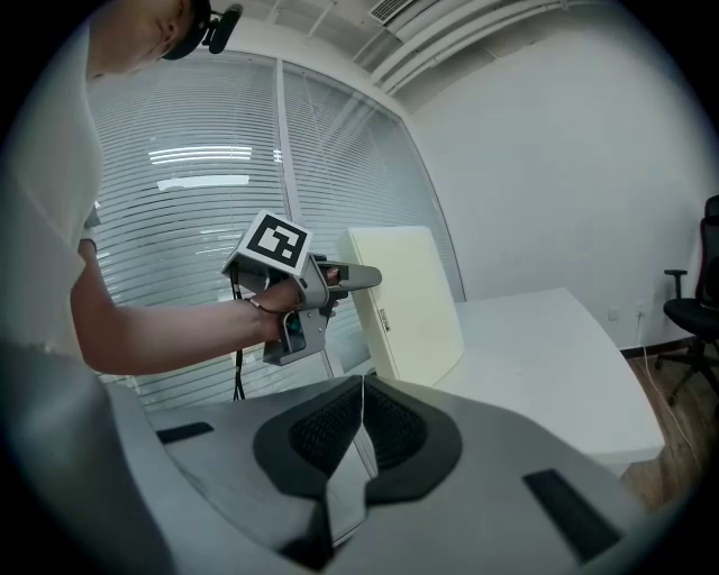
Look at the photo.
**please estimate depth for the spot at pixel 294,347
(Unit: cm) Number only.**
16.8

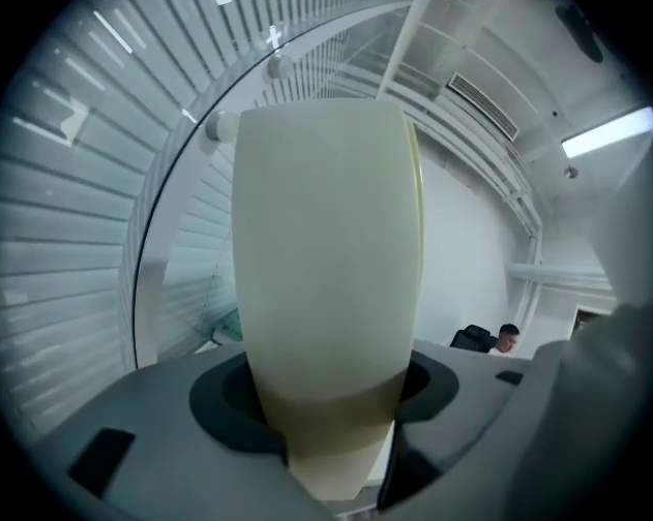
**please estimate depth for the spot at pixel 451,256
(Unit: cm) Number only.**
154.3

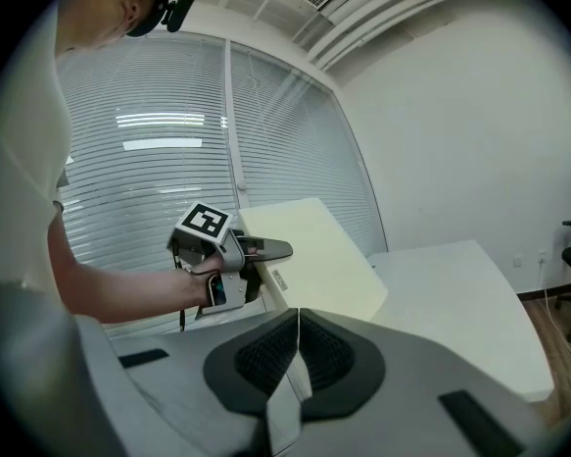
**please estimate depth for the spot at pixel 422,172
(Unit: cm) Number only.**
84.4

